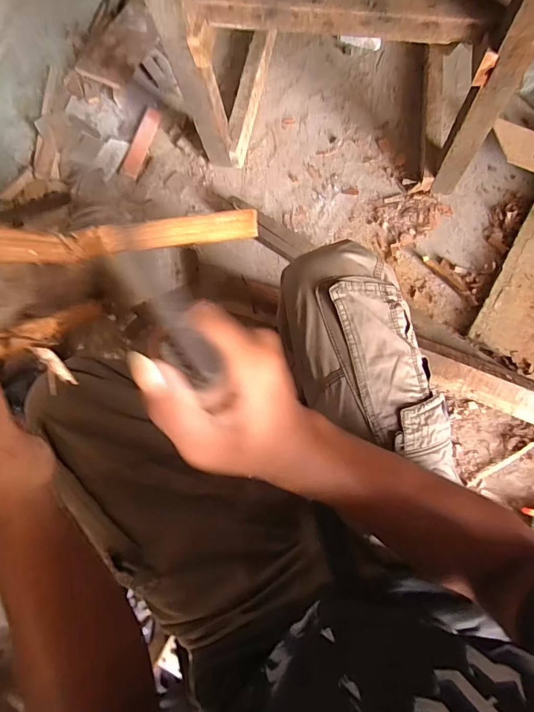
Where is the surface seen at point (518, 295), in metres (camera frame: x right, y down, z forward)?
(0.526, -0.131, 0.781)

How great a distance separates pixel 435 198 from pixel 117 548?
2.875ft

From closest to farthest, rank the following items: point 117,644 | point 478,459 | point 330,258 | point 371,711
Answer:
point 371,711
point 117,644
point 330,258
point 478,459

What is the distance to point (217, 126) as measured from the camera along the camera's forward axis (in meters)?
0.80

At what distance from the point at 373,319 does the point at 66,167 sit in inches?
34.94

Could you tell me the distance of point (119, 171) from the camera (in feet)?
3.08

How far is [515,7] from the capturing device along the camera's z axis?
18.37 inches

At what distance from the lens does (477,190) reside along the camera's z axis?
0.86m

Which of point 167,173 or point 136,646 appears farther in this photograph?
point 167,173

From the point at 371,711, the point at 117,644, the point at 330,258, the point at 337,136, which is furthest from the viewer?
the point at 337,136

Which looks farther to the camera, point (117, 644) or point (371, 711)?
point (117, 644)

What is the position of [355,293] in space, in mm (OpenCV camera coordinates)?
(100, -73, 432)

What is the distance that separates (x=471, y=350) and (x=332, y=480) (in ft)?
1.91

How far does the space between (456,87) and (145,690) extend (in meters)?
1.25

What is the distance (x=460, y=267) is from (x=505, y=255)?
3.83 inches

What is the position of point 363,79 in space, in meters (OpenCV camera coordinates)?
(0.253, -0.720, 0.944)

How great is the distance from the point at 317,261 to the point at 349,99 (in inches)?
29.55

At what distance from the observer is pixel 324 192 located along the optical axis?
35.43 inches

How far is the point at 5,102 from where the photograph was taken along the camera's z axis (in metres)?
0.93

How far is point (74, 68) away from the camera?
3.124 ft

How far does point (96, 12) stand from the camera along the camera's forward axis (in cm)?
99.5

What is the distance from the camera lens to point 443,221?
854 millimetres

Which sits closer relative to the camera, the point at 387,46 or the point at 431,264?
the point at 431,264
